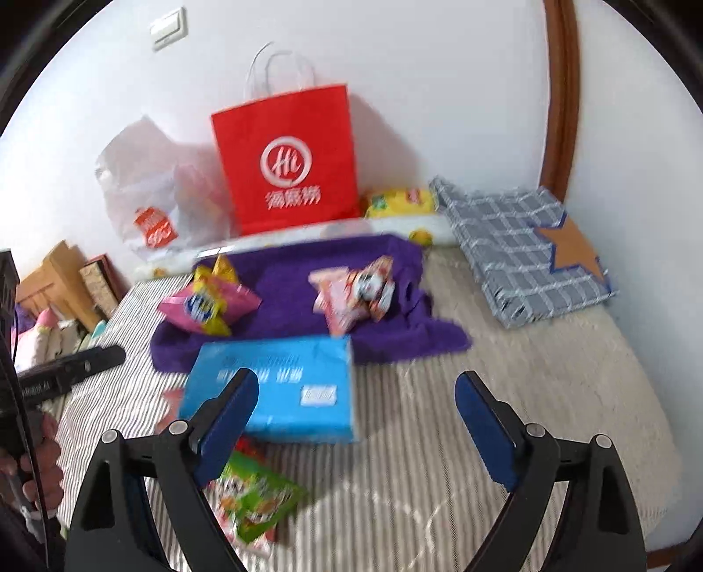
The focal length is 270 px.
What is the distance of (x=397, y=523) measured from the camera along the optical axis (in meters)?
0.159

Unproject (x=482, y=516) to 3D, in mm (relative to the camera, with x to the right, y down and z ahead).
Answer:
(103, 178, 151)

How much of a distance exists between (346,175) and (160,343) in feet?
1.216

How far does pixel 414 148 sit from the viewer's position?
47.6 cm

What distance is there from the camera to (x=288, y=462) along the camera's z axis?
0.204 meters

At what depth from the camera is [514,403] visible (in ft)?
0.737

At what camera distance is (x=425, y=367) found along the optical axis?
0.272 m

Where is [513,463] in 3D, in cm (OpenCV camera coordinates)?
(4.4, 4.7, 5.7)

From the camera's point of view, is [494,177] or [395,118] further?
[494,177]

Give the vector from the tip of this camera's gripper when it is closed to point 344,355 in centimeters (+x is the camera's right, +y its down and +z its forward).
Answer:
(-1.2, 1.0, 9.6)

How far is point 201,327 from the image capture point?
290 mm

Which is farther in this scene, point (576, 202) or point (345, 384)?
point (576, 202)

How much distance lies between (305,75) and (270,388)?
50.4 centimetres

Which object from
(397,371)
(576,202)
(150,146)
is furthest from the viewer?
(576,202)

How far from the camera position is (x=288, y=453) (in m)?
0.211

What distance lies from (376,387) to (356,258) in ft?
0.707

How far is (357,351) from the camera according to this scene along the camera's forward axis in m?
0.267

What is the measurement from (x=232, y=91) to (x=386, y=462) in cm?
61.5

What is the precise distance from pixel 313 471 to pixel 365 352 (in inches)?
5.00

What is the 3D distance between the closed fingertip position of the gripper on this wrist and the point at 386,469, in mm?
129

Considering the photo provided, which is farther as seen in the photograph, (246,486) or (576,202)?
(576,202)

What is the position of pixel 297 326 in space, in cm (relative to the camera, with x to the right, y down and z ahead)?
(-7.2, 3.3, 32.2)

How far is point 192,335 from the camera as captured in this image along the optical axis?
12.66 inches

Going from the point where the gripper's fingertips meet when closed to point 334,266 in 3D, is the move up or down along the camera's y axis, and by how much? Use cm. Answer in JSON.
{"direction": "up", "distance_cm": 8.7}

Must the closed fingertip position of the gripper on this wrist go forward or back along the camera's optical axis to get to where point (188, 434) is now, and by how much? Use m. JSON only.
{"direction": "back", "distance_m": 0.066}

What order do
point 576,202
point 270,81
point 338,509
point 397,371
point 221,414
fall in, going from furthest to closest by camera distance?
1. point 576,202
2. point 270,81
3. point 397,371
4. point 338,509
5. point 221,414

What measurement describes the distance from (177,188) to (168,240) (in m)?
0.108
